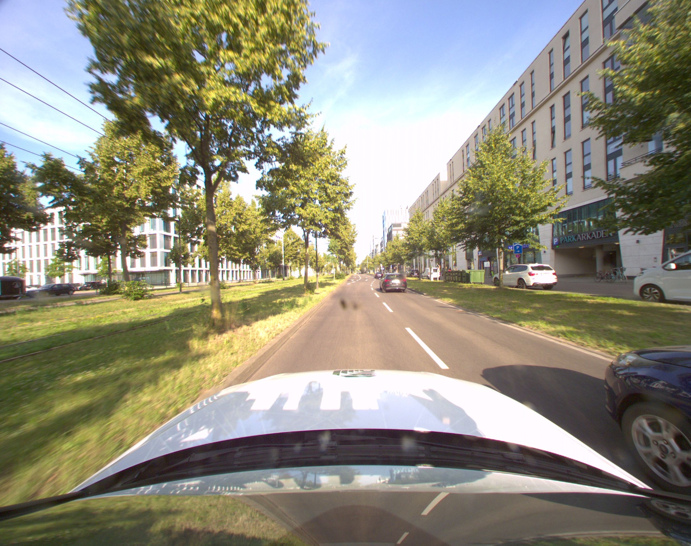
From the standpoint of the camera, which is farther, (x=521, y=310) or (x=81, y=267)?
(x=81, y=267)

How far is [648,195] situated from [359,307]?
9516mm

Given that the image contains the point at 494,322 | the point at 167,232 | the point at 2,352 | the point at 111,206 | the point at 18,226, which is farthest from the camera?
the point at 167,232

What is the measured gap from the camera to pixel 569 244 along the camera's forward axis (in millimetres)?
26572

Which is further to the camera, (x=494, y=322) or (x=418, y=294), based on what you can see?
(x=418, y=294)

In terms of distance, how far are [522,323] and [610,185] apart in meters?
4.64

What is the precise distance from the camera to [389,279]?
17.9 meters

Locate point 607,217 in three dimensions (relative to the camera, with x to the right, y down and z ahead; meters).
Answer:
(8.25, -1.70, 8.29)

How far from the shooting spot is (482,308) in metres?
9.84

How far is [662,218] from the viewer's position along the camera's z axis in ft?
22.2

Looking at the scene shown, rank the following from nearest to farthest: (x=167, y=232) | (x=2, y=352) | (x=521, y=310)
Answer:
(x=2, y=352), (x=521, y=310), (x=167, y=232)

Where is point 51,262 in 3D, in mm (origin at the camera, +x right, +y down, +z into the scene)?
(-67376, -1927, 58220)

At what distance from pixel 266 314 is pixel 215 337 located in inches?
120

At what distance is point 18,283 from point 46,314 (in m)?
26.3

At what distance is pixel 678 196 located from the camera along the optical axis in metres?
5.67

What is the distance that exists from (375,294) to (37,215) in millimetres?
25483

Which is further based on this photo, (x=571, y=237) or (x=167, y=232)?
(x=167, y=232)

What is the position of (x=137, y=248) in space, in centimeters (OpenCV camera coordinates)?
(-2278, -244, 2772)

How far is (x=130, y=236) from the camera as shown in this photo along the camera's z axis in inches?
1024

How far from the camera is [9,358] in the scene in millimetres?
4855

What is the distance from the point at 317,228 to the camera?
14.7 meters

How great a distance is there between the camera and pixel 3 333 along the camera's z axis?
23.3 feet

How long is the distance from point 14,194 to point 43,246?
206 feet
